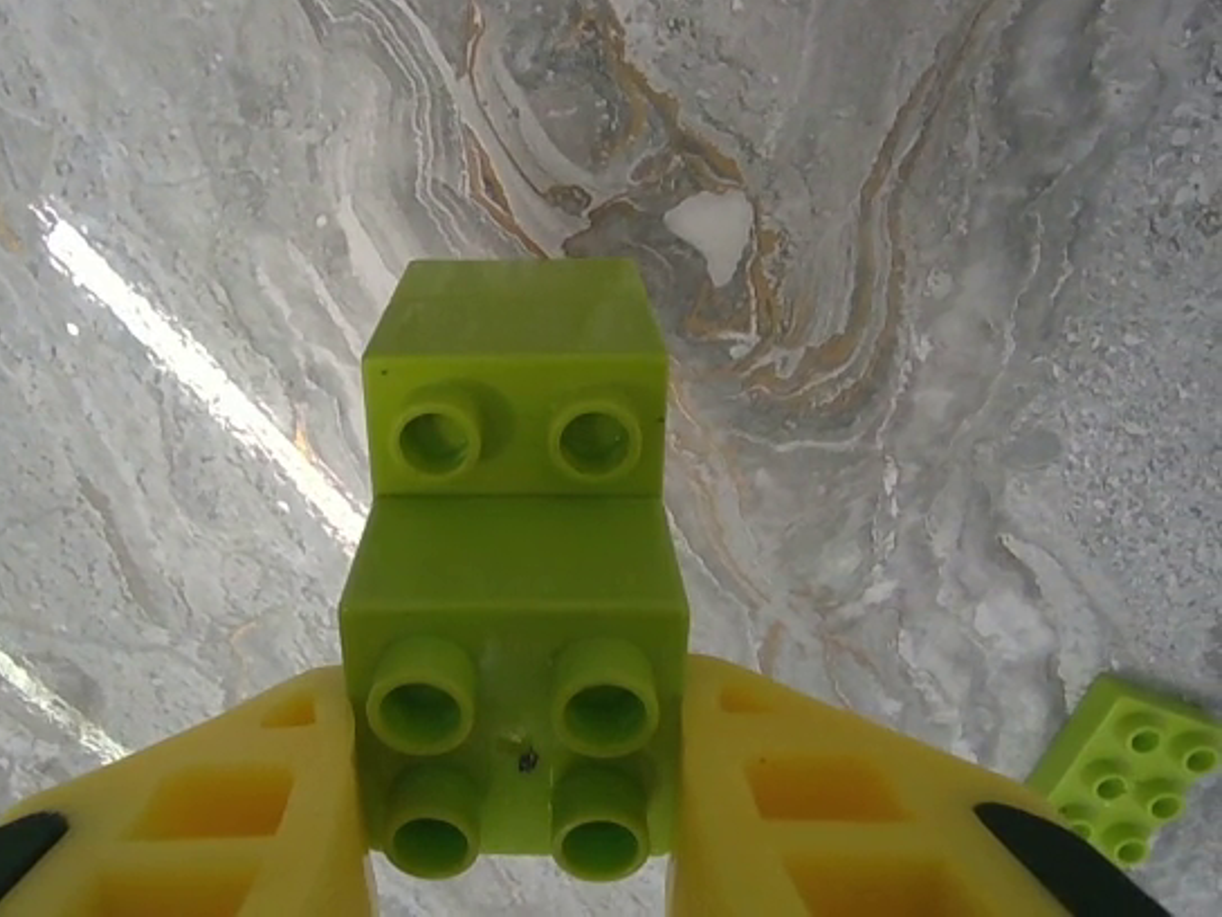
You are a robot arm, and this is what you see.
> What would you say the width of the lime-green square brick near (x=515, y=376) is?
3.2 centimeters.
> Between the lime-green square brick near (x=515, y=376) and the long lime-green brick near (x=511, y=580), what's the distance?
2.2 centimeters.
